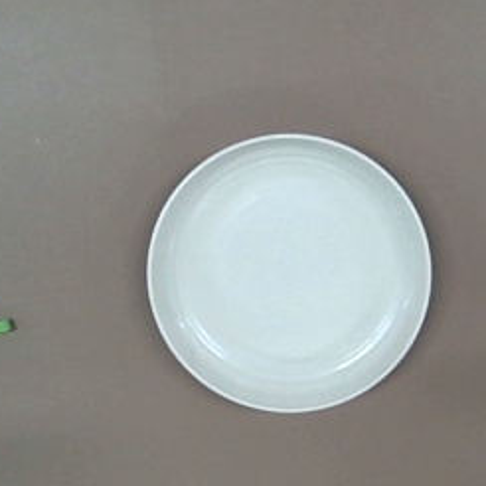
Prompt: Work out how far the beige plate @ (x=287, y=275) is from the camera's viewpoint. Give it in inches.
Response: Around 21.8 in

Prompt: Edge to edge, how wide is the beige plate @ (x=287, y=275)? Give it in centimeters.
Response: Around 19.9 cm

